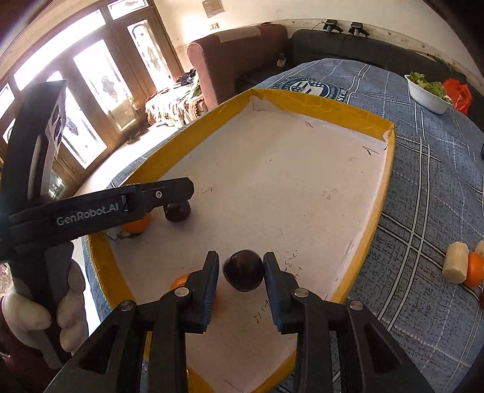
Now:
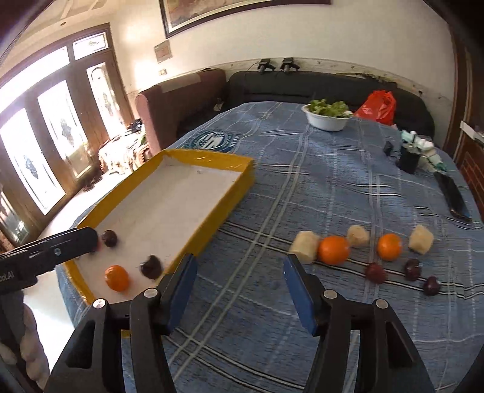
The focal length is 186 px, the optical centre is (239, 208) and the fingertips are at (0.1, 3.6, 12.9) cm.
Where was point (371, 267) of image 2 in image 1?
out of view
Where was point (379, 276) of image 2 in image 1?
out of view
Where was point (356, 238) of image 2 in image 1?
out of view
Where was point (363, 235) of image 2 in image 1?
out of view
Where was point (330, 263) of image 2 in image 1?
[470, 284]
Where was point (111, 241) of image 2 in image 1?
[179, 213]
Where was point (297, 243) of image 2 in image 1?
[456, 257]
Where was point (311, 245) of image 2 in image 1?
[466, 263]
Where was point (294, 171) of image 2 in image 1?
[425, 152]
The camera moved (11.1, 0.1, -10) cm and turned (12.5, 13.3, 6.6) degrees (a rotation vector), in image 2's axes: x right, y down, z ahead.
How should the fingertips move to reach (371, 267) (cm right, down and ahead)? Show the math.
In image 1: out of view, so can't triangulate
Depth ≈ 16.9 cm
Right of the camera ≈ 15.5 cm
Down from the camera ≈ 6.8 cm
Offset = (right, down, depth) - fingertips = (15.5, 6.8, 16.9) - (0.1, 3.6, 12.9) = (15.4, 3.2, 4.0) cm
If I closed now, would that point be between the fingertips? no
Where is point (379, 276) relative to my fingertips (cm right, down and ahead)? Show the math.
In image 1: out of view, so can't triangulate
Depth ≈ 15.9 cm
Right of the camera ≈ 16.2 cm
Down from the camera ≈ 7.9 cm
Offset = (right, down, depth) - fingertips = (16.2, 7.9, 15.9) - (0.1, 3.6, 12.9) = (16.1, 4.3, 3.0) cm
If I closed now, would that point be between the fingertips? no
